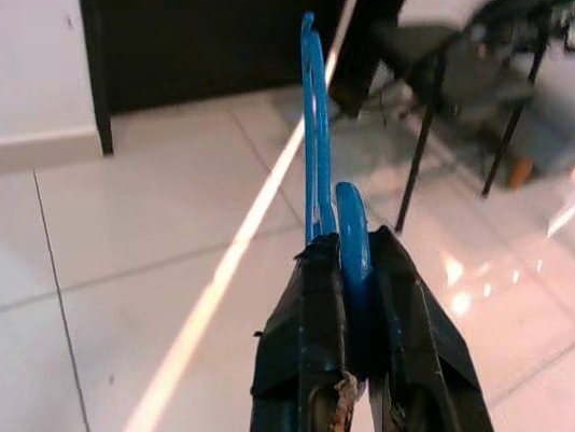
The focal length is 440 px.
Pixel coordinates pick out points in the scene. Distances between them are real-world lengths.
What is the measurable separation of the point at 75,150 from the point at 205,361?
59.7 centimetres

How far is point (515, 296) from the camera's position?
1.101 meters

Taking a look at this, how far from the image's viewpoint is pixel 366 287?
0.079 m

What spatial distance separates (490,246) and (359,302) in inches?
49.82

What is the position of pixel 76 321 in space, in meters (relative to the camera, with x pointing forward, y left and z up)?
(0.839, 0.395, -0.198)

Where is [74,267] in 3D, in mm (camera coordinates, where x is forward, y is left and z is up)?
(901, 431, -104)

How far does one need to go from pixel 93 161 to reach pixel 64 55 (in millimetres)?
288

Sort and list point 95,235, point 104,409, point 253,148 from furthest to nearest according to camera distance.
point 253,148 > point 95,235 > point 104,409

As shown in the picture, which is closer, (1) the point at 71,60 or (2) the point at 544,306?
(1) the point at 71,60

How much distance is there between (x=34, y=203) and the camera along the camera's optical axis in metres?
0.978

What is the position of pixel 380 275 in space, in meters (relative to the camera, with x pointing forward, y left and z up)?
(0.079, -0.017, -0.011)

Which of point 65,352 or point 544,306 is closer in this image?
point 65,352

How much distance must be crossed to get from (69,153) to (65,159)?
2.0cm

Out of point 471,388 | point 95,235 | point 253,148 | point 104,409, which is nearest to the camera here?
point 471,388

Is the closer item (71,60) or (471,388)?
(471,388)

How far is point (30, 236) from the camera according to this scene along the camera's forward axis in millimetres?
924

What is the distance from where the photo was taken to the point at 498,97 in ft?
3.208

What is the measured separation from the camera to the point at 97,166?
3.558 feet

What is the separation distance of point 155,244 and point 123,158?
0.941ft

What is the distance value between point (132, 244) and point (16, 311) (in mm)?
242

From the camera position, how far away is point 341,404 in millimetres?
66

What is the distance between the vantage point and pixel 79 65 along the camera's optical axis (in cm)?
90.4

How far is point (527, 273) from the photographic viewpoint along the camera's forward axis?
3.844 ft
